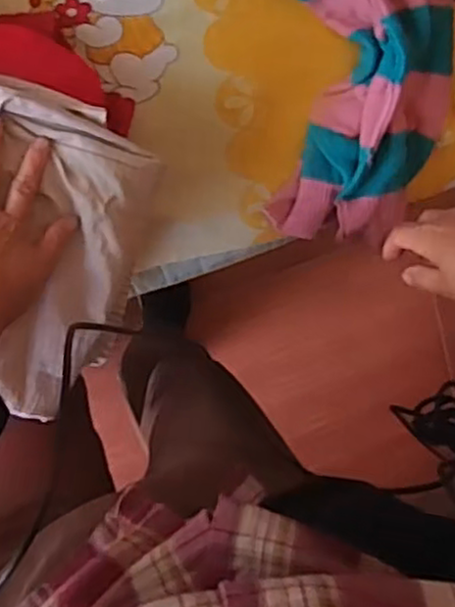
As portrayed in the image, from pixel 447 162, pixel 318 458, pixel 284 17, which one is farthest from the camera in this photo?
pixel 318 458

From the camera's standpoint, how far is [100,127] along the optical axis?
0.563 meters

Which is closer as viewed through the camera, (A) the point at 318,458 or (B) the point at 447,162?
(B) the point at 447,162

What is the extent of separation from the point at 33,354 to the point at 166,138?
273mm

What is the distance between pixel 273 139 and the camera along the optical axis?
74.9cm

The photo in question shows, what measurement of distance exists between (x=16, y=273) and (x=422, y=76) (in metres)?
0.480

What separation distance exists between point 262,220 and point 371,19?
0.786 ft

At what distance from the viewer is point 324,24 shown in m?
0.715

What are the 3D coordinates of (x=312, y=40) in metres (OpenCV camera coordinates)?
(0.089, -0.276, 0.718)

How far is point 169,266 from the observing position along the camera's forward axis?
2.558ft

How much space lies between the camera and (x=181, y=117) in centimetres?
71.9

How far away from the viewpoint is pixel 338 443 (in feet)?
4.601

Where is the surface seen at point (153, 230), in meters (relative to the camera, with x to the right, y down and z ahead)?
(-0.078, -0.080, 0.752)

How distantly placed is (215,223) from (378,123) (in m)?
0.200

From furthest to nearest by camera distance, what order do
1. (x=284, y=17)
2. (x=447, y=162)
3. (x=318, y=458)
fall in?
(x=318, y=458), (x=447, y=162), (x=284, y=17)

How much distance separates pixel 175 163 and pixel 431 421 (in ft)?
1.158

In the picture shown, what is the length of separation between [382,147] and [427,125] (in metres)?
0.079

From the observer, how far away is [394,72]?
702 mm

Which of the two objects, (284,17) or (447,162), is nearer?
(284,17)

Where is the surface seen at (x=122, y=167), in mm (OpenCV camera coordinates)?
(-85, -112, 573)

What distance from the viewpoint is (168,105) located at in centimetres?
71.2

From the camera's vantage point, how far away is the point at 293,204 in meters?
0.771
